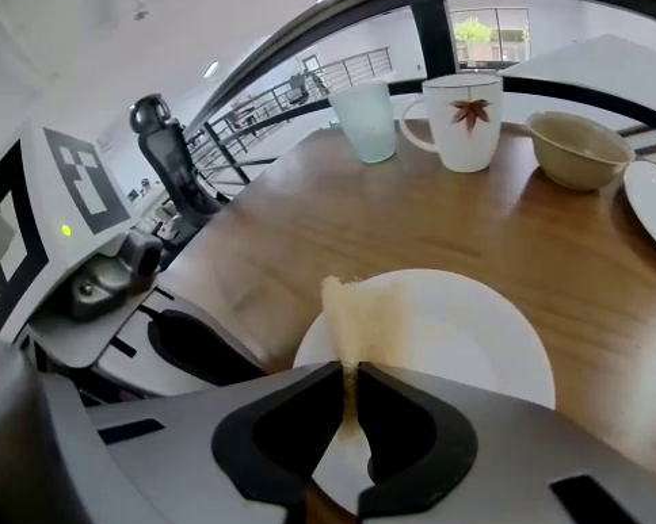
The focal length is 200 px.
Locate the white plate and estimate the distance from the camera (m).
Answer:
(447, 339), 0.104 m

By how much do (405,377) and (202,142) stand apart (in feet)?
15.165

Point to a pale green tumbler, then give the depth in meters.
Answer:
(366,119), 0.224 meters

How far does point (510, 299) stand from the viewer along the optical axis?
0.101 metres

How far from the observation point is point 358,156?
0.283 metres

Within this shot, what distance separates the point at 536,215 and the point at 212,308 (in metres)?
0.347

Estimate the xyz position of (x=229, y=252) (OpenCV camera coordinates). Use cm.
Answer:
(-14.3, -1.4, 29.2)

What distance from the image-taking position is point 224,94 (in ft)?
2.272

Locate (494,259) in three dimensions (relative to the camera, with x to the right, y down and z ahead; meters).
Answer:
(0.120, -0.002, 0.121)

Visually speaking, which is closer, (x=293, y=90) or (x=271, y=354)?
(x=271, y=354)

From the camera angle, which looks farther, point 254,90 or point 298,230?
point 254,90

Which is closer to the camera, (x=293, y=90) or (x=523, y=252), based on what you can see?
(x=523, y=252)

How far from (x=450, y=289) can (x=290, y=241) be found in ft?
0.586

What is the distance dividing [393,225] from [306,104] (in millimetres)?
591

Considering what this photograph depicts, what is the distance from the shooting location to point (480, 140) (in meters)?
0.144

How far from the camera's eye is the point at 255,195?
380mm

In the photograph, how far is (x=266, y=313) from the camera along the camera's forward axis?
0.191 m

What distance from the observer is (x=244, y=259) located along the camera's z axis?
0.262 m

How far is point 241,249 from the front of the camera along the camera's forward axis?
280 mm
